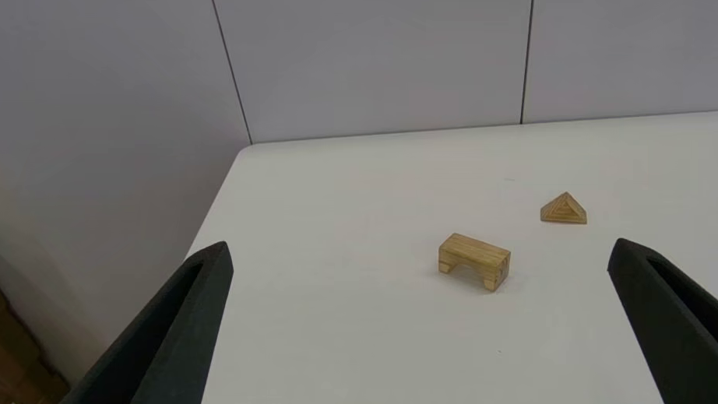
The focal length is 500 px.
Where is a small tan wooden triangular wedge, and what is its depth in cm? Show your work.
Location: (561, 211)
Edge pixels: (543, 206), (583, 208)
Apparent size = sqrt((583 - 543)^2 + (208 - 206)^2) = 40 px
Real size: about 4.1 cm
Distance from the camera = focal length * real size / apparent size = 500 * 4.1 / 40 = 51.2 cm
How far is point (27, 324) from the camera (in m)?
1.06
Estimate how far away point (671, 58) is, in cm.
65.8
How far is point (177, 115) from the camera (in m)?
0.71
